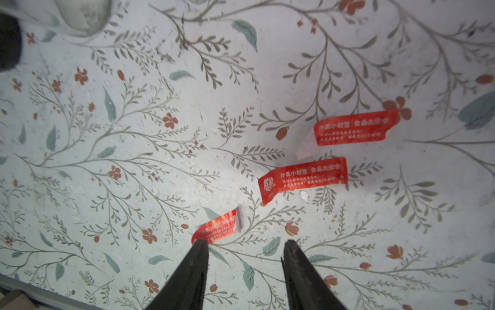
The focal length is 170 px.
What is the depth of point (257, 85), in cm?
14.1
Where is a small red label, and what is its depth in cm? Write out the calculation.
Position in the image: (323, 172)
Opposite edges: (260, 189), (346, 167)
Apparent span = sqrt((346 - 260)^2 + (189 - 167)^2) = 89 px
Physical span ≈ 7.1 cm
Depth = focal length * physical span / apparent span = 170 * 7.1 / 89 = 13.6 cm
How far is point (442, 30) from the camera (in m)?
0.11
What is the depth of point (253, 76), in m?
0.14
